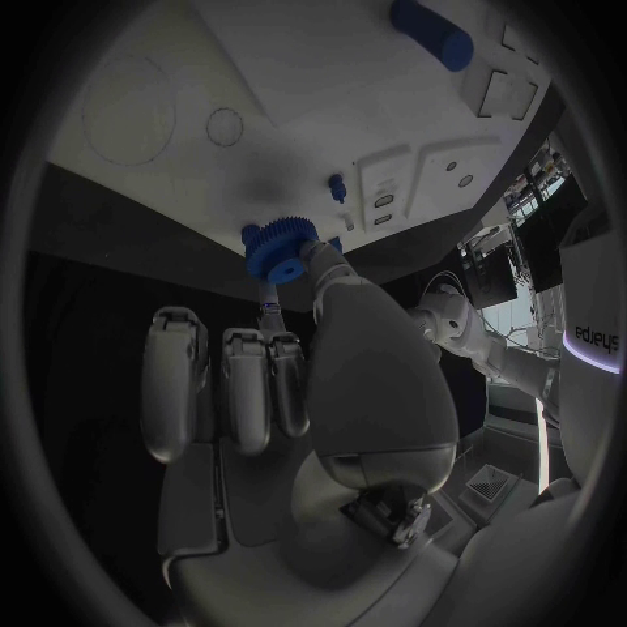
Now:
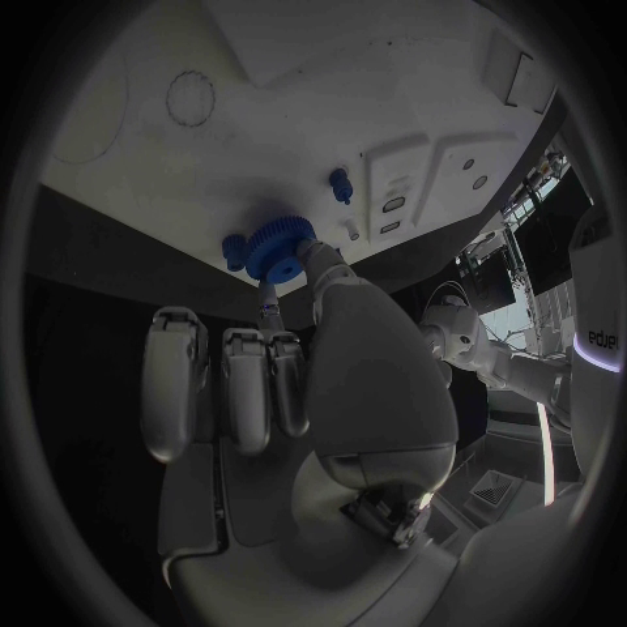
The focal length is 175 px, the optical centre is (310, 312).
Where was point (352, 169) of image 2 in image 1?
[346, 174]
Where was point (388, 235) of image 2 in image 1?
[382, 226]
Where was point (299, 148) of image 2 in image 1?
[304, 160]
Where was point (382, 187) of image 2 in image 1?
[372, 187]
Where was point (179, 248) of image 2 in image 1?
[204, 235]
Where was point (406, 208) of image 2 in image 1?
[396, 203]
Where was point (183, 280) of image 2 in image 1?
[204, 262]
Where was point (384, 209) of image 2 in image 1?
[376, 205]
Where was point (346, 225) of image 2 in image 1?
[344, 217]
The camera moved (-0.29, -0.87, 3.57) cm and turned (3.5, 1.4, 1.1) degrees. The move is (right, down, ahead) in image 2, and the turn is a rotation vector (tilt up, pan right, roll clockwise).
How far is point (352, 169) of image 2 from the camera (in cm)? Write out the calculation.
In image 1: (346, 174)
Lens distortion: too large to triangulate
Depth by eye ≈ 11.1 cm
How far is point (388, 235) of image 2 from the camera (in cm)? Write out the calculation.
In image 1: (382, 226)
Lens distortion: too large to triangulate
Depth by eye ≈ 19.6 cm
